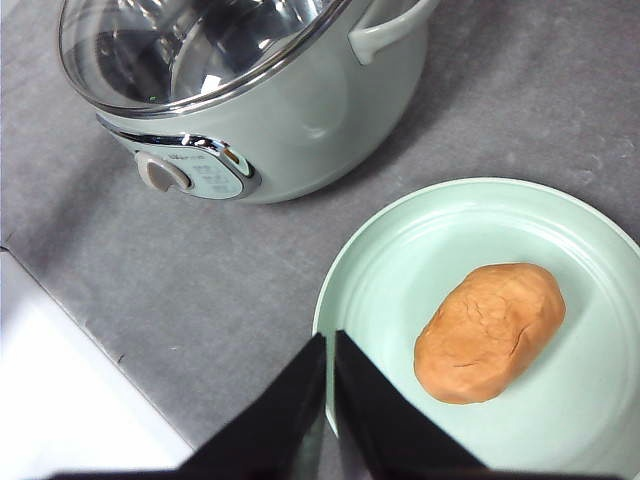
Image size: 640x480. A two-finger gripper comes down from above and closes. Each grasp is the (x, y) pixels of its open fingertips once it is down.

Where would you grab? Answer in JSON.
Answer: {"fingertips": [[434, 293], [547, 381]]}

